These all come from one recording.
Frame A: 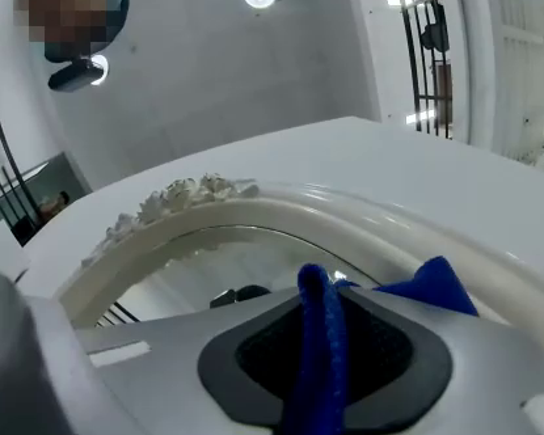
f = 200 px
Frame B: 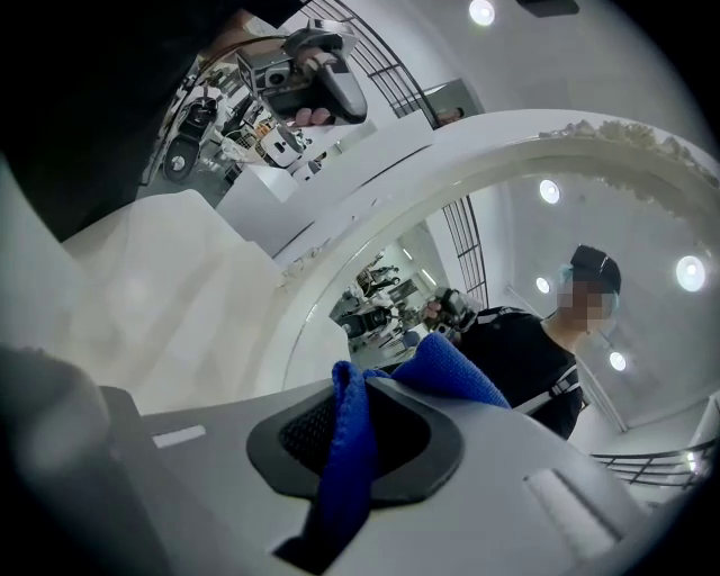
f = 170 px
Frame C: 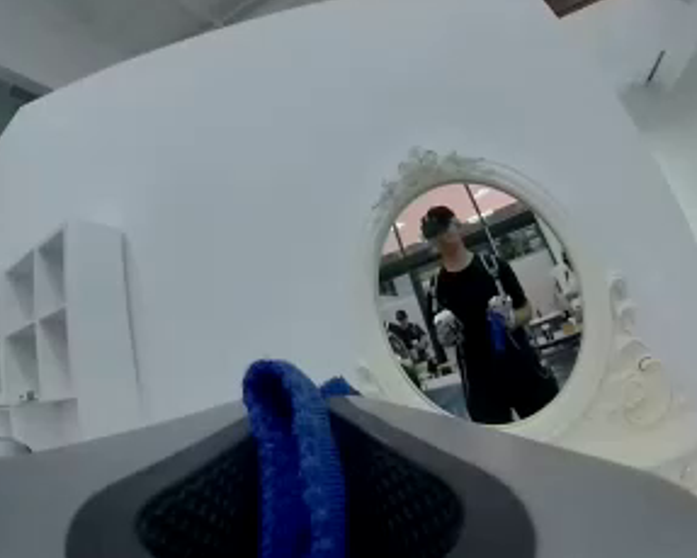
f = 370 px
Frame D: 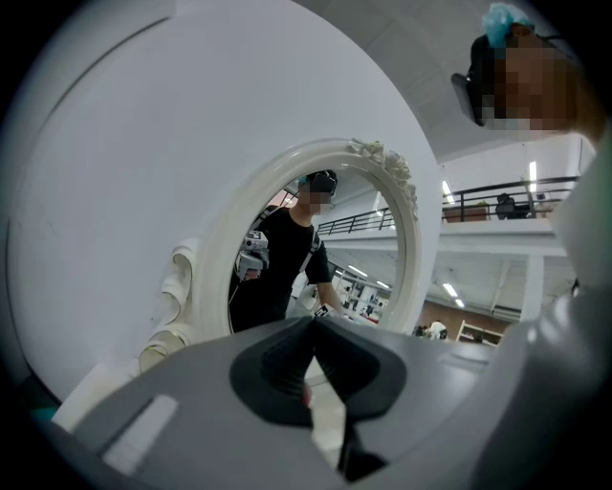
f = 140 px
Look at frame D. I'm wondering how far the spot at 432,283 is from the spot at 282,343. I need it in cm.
Close to 519.1 cm.
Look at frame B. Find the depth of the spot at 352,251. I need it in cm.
Looks like 29.1 cm.
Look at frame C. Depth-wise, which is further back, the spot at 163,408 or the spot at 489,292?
The spot at 163,408.
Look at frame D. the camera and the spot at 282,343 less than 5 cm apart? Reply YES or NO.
NO
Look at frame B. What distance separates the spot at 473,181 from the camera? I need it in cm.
Close to 25.2 cm.
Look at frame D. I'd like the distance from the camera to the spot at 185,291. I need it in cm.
Around 16.5 cm.
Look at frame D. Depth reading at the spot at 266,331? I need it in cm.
About 7.9 cm from the camera.
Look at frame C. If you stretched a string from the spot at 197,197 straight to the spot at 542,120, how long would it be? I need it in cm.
About 106.7 cm apart.
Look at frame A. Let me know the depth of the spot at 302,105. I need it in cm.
The spot at 302,105 sits about 341.7 cm away.
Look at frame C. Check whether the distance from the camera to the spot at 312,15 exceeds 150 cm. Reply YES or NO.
NO
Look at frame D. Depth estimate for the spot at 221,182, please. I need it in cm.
Roughly 20.7 cm from the viewpoint.
